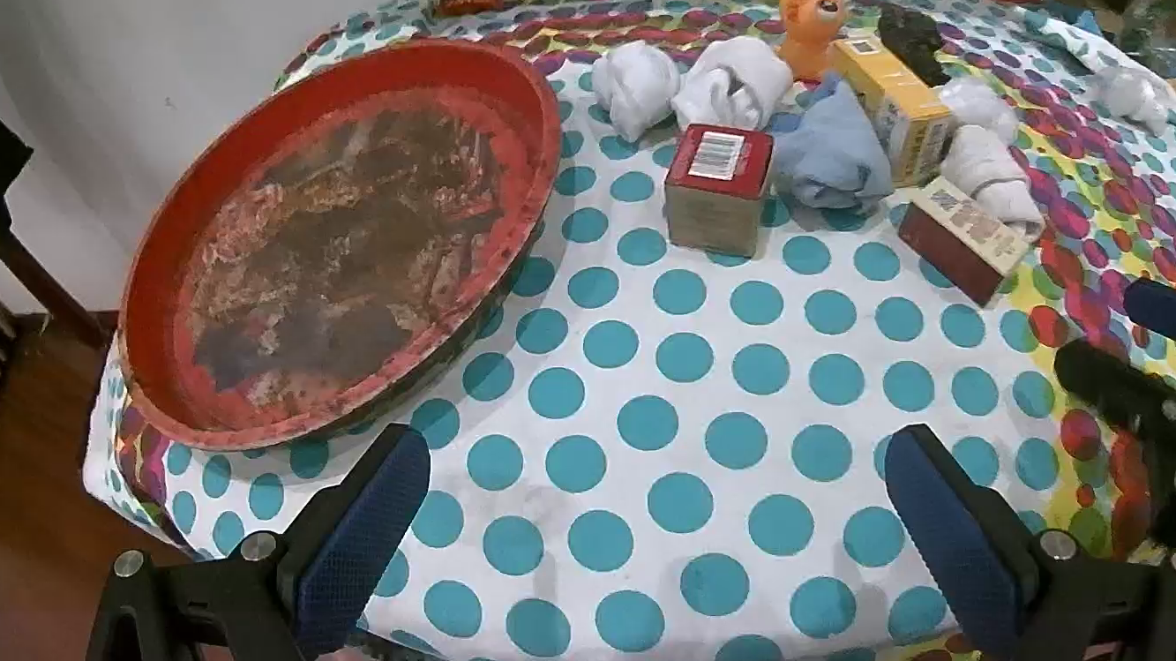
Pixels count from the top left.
### To put the orange toy animal where the red round tray at pixel (342, 232) is, should it go right or left in the photo?
left

### Vertically in the frame, which direction is the red round tray at pixel (342, 232) from the orange toy animal: down or up?
down

### Toward which side of the frame must the yellow box at pixel (911, 120) be moved to get to the red barcode box at pixel (715, 188)? Say left or right.
left

### Which vertical direction in the frame gets the orange toy animal over to the red barcode box at pixel (715, 188)?
down

### In image coordinates, must the red round tray at pixel (342, 232) move up or down to reach the yellow box at pixel (911, 120)?
up

### Is the measured width of the red barcode box at pixel (715, 188) below 6cm? (Y/N)
Y.

